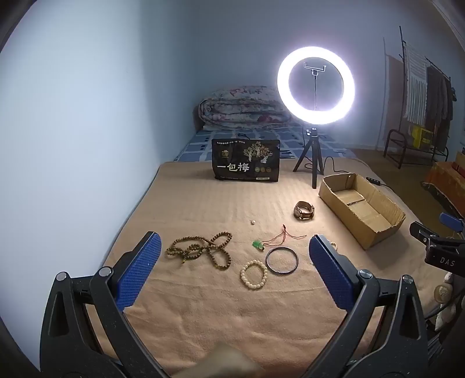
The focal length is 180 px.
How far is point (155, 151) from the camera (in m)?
0.70
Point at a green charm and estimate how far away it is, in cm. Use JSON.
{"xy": [257, 243], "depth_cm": 39.4}
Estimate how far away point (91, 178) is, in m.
0.34
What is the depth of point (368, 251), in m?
0.32
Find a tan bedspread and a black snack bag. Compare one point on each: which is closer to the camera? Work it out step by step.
Tan bedspread: pixel (191, 306), depth ≈ 26.8 cm
Black snack bag: pixel (236, 159), depth ≈ 62.1 cm
Depths: 26.8 < 62.1
Closer: tan bedspread
